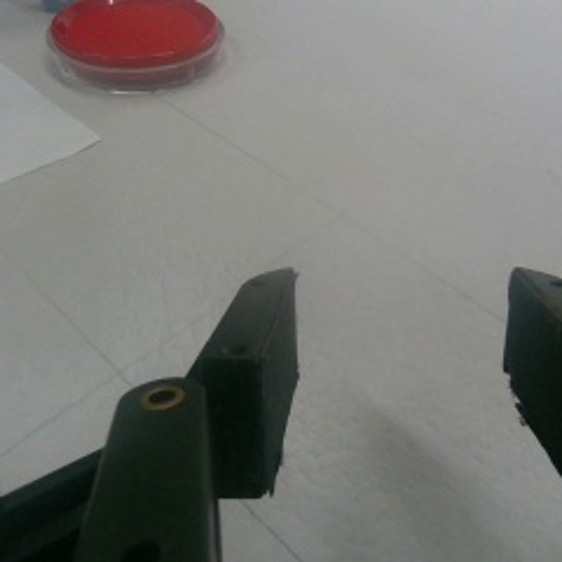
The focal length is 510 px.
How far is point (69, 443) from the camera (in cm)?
12.5
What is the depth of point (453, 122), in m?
0.237
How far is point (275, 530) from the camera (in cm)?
11.7
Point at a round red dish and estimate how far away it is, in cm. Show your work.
Location: (129, 43)
Opposite edges: (50, 44), (218, 44)
Span in pixels = 218 - 50 = 168 px
True span ~ 7.3 cm
Distance from the camera = focal length * true span / span in pixels = 510 * 7.3 / 168 = 22.2 cm
